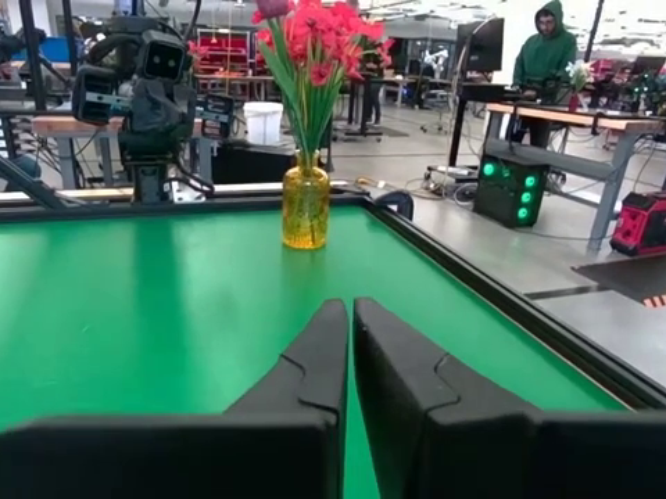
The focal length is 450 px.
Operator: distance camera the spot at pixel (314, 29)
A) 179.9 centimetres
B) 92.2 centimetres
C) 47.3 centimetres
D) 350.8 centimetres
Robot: C) 47.3 centimetres
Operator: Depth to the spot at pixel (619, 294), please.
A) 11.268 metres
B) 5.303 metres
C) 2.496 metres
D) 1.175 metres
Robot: C) 2.496 metres
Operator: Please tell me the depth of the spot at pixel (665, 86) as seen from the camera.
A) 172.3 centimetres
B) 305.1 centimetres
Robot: B) 305.1 centimetres
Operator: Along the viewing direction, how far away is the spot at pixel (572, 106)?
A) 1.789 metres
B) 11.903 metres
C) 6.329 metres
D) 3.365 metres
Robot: D) 3.365 metres
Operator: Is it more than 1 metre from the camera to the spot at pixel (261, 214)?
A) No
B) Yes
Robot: A) No
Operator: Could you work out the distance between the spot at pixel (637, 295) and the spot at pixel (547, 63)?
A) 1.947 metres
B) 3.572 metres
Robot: A) 1.947 metres
